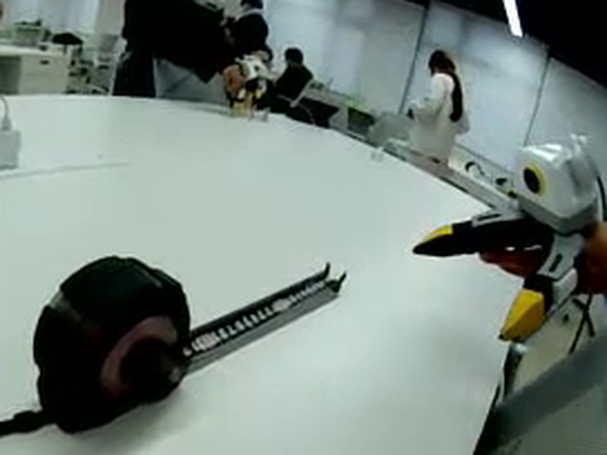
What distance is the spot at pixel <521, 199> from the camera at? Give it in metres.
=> 0.431 metres
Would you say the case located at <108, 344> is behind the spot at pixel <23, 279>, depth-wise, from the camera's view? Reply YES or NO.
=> NO
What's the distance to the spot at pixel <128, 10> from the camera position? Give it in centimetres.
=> 147.7 centimetres
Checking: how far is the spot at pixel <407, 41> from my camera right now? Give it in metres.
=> 5.537 metres
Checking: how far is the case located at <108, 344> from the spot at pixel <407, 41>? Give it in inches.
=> 237.9 inches
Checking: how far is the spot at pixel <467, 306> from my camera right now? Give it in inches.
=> 24.7 inches
